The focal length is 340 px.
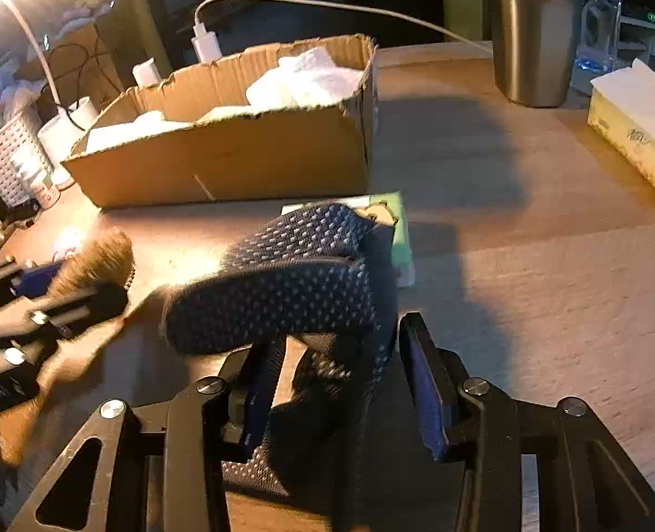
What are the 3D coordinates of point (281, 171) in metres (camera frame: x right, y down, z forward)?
(-0.028, -0.056, 0.196)

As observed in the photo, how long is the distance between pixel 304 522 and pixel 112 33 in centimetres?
59.7

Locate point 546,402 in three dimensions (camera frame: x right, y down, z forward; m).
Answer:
(0.088, 0.059, 0.110)

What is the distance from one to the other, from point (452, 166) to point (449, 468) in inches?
7.00

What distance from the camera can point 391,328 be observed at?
107 millimetres

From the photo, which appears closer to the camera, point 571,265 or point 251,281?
point 251,281

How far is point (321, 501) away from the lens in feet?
0.359

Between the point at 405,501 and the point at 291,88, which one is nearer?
the point at 405,501

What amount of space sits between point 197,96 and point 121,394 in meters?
0.268

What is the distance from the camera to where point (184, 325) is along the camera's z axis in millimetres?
77

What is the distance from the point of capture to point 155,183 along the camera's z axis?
222mm

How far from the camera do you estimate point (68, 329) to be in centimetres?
11.8

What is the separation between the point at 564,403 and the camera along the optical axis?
6.6 centimetres

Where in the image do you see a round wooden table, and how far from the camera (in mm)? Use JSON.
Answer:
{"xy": [539, 257], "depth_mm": 151}

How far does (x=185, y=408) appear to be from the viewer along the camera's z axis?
7.1cm

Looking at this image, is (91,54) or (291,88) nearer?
(291,88)

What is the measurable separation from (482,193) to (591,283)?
0.279 feet

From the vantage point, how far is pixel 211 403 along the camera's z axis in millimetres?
75
